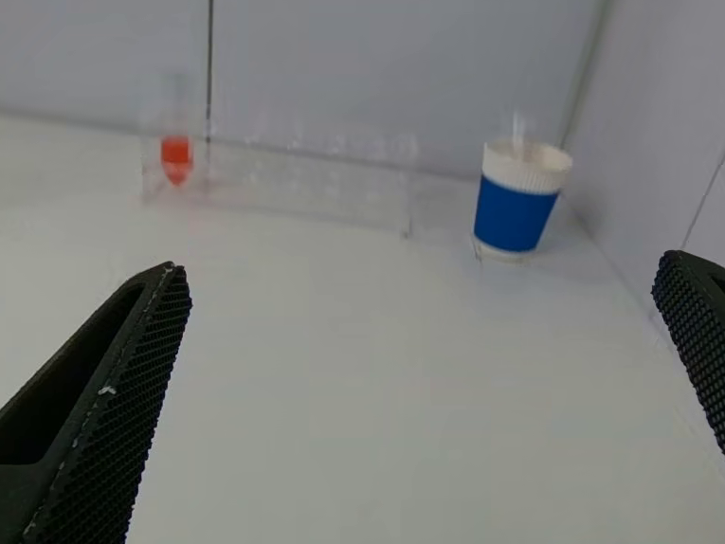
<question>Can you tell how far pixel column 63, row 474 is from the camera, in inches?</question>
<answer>Approx. 3.0 inches</answer>
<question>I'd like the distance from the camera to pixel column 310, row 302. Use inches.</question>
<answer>Approx. 17.4 inches</answer>
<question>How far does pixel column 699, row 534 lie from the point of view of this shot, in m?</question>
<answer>Approx. 0.302 meters</answer>
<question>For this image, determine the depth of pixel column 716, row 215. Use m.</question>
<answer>Approx. 0.426 meters</answer>
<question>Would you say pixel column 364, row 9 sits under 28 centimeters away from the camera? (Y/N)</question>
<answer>N</answer>
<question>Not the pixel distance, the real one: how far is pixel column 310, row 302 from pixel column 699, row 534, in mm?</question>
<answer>Approx. 274 millimeters</answer>
